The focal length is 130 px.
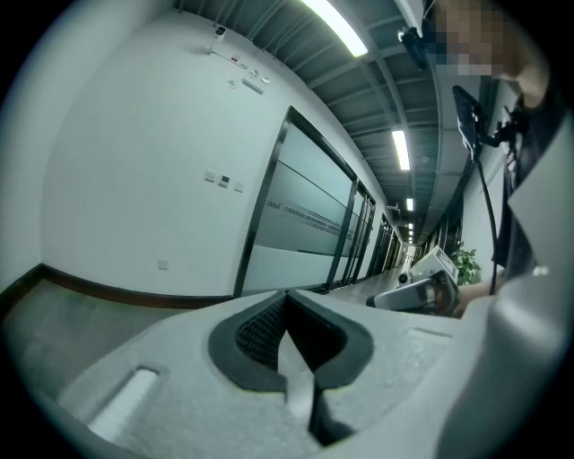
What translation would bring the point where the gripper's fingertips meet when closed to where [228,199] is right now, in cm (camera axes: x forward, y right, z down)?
(112.8, -59.4, -29.6)

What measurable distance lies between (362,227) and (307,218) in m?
2.236

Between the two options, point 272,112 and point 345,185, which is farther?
point 345,185

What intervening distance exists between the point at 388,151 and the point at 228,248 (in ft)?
12.118

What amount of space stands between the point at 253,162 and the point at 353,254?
10.502 feet

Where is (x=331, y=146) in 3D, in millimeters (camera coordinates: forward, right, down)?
(2085, 738, -1344)

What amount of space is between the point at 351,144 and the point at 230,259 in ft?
10.463

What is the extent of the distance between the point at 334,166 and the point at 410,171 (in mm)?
2368

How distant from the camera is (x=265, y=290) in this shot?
1.745 metres

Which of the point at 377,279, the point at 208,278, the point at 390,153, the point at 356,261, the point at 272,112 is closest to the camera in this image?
the point at 208,278

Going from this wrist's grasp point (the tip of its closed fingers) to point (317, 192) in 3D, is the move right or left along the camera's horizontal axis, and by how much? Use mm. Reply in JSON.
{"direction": "right", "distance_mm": 454}

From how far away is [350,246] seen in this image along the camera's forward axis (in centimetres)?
316.4

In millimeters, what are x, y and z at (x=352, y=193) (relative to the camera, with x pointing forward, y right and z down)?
(2854, 1435, -707)

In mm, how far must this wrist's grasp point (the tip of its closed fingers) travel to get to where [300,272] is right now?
2159

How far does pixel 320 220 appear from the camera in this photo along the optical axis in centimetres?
228.2

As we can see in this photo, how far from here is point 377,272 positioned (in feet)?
14.587

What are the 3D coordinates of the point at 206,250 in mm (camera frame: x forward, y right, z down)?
(1164, -781, 251)

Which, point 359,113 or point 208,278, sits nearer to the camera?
point 208,278

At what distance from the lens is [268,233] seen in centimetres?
166.1

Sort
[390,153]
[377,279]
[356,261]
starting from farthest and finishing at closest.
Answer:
[377,279] > [356,261] > [390,153]

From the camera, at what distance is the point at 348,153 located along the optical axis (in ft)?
8.355

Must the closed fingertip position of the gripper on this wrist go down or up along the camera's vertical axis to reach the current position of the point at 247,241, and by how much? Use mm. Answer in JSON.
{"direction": "down", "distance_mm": 133}

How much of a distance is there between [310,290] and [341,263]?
1.081 meters

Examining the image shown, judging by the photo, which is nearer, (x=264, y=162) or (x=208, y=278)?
(x=208, y=278)

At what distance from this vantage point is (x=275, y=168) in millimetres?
1601

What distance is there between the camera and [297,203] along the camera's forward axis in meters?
1.902

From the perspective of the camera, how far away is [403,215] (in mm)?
4262
